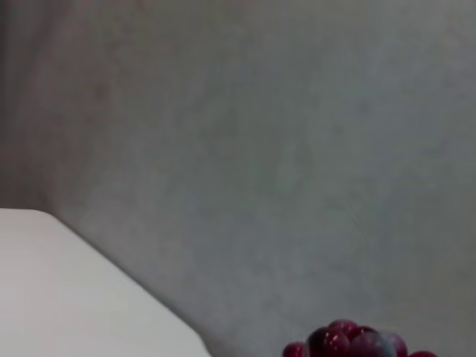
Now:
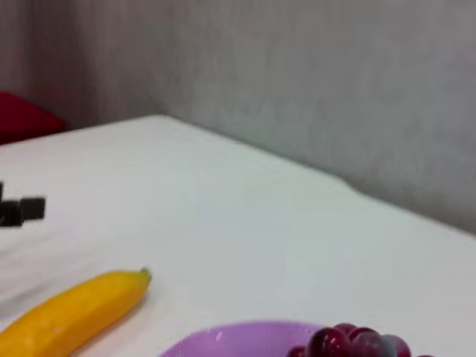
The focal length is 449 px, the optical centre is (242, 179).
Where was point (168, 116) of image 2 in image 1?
[51, 215]
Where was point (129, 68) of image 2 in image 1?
[30, 155]
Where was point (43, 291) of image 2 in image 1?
out of view
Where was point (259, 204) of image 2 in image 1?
[103, 344]
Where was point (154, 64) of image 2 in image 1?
[56, 160]
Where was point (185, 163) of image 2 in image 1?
[45, 274]
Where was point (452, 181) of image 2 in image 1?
out of view
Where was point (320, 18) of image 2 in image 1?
[218, 178]
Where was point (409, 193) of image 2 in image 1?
out of view
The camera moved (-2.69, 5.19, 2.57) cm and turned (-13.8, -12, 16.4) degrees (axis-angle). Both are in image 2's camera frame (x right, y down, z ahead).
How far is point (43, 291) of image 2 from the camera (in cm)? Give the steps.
Same point in image 1: out of view, so can't triangulate
Depth ~ 38.4 cm
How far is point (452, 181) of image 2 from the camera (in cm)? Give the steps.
Same point in image 1: out of view, so can't triangulate
Depth ~ 56.5 cm
